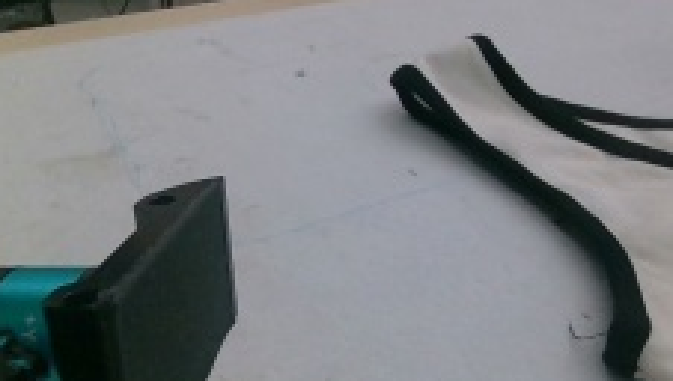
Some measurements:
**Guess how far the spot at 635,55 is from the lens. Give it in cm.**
about 33 centimetres

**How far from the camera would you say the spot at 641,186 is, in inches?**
about 9 inches

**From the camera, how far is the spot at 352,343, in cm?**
about 17 centimetres

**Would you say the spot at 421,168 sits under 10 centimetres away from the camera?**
no

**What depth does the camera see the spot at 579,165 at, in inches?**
about 10 inches

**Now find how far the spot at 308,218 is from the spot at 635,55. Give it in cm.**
about 22 centimetres

